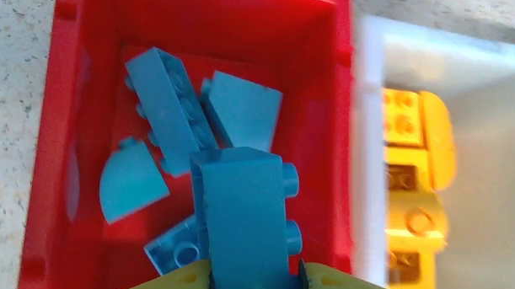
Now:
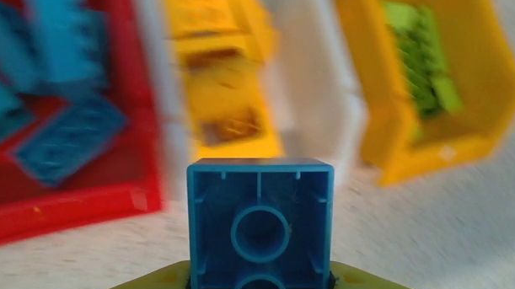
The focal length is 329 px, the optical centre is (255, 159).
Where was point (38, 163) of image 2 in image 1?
[170, 263]
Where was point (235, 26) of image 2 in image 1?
[419, 140]
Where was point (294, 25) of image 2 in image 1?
[485, 156]
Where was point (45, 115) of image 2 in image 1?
[179, 190]
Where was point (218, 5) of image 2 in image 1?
[408, 112]
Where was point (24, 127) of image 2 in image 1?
[153, 200]
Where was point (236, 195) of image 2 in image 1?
moved
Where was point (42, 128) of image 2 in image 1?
[183, 222]
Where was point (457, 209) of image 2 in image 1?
out of view
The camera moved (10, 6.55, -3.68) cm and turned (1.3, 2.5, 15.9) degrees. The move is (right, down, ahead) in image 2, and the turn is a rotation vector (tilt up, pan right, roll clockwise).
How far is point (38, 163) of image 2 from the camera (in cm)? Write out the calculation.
Same point in image 1: (170, 263)
Lens distortion: small
Without the rotation = (170, 263) rotated by (-1.3, -2.5, -15.9) degrees = (187, 294)
Parallax in x = 187 − 38 = 149 px
Pixels from centre = 187 − 255 = -68 px
Depth = (focal length × move right − pixels from centre × move ahead) / parallax = (329 × 10 − (-68) × (-3.68)) / 149 = (3290 − 250.24) / 149 = 3039.76 / 149 = 20.4 cm
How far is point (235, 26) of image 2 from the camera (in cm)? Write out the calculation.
Same point in image 1: (419, 140)
Lens distortion: small
Without the rotation = (419, 140) rotated by (-1.3, -2.5, -15.9) degrees = (391, 106)
Parallax in x = 391 − 235 = 156 px
Pixels from centre = 391 − 255 = 136 px
Depth = (focal length × move right − pixels from centre × move ahead) / parallax = (329 × 10 − 136 × (-3.68)) / 156 = (3290 − (-500.48)) / 156 = 3790.48 / 156 = 24.3 cm
